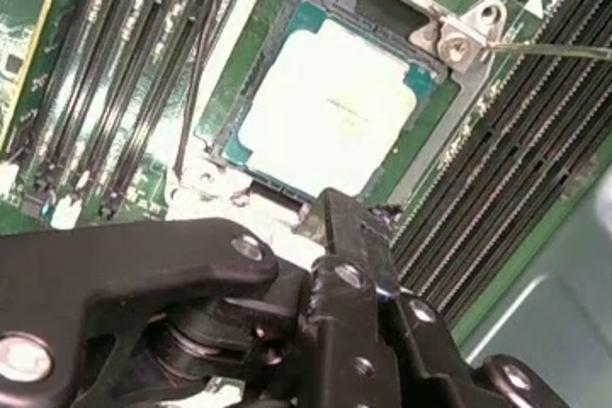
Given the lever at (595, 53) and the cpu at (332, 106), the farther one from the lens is the cpu.
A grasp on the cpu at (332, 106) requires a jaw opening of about 1.7 inches.
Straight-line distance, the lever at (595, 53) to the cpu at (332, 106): 2.9 inches.
